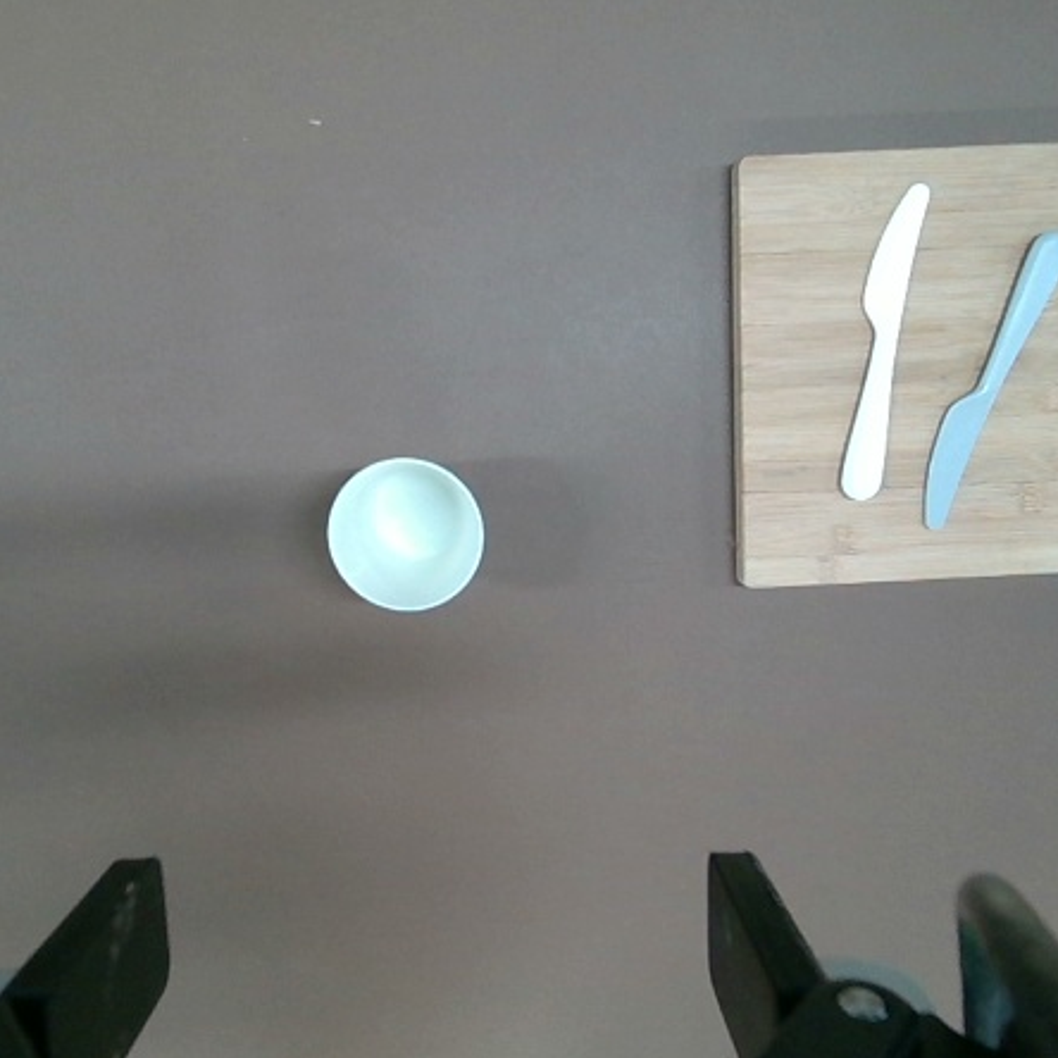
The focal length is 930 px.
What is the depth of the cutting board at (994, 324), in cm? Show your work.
Real span ≈ 23.6 cm
Endpoints: (988, 148), (1004, 571)
Span in pixels = √((1004 - 988)² + (571 - 148)²) = 423 px
Distance from the camera = focal length · real span / span in pixels = 930 · 23.6 / 423 = 51.9 cm
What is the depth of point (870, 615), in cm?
54.8
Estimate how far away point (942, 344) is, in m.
0.511
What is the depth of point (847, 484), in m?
0.518
